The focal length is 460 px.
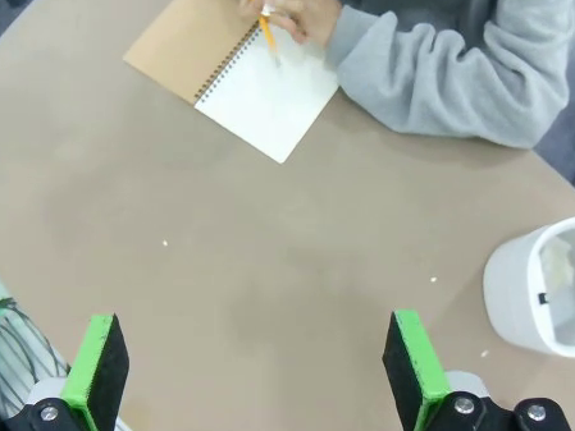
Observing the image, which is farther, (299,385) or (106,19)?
(106,19)

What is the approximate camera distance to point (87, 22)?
63.0 cm

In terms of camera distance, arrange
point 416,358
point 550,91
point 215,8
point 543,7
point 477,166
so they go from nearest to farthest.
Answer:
point 416,358 < point 543,7 < point 550,91 < point 477,166 < point 215,8

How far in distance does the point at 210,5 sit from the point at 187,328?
0.439 meters

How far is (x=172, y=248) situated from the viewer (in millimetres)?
557

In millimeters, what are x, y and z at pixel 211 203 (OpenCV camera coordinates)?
(-92, -14, 562)

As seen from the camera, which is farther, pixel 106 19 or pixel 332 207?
pixel 106 19

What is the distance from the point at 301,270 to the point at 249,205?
0.329ft

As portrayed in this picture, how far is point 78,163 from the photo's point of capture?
1.932ft

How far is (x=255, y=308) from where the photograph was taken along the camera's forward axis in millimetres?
536

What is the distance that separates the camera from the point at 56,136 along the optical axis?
0.600 metres

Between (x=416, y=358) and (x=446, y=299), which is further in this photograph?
(x=446, y=299)

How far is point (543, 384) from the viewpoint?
0.487 meters

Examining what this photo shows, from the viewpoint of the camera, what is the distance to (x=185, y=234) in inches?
21.99

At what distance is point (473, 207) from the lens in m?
0.533

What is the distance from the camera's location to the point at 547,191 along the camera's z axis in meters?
0.528

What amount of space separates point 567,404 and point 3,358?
88.7 centimetres

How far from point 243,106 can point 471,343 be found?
40.4 centimetres

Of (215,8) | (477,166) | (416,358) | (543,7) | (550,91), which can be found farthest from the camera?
(215,8)

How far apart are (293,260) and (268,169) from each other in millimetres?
114

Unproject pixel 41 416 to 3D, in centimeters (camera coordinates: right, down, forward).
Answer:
(-5.3, 4.3, 8.5)

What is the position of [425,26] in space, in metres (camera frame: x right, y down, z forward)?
(0.163, -0.225, 0.506)

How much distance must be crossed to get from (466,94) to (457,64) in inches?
1.41
